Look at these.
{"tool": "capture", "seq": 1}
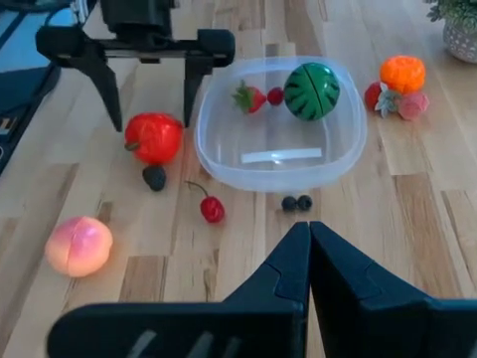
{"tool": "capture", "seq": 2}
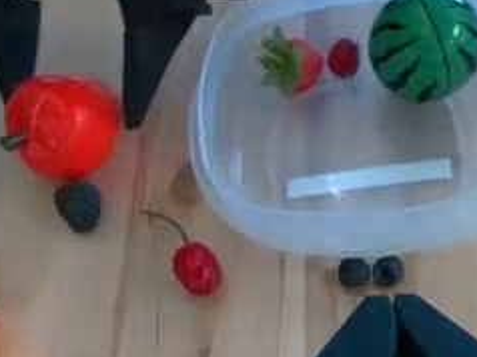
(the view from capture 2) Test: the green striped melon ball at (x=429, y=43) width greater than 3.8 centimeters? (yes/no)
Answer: Yes.
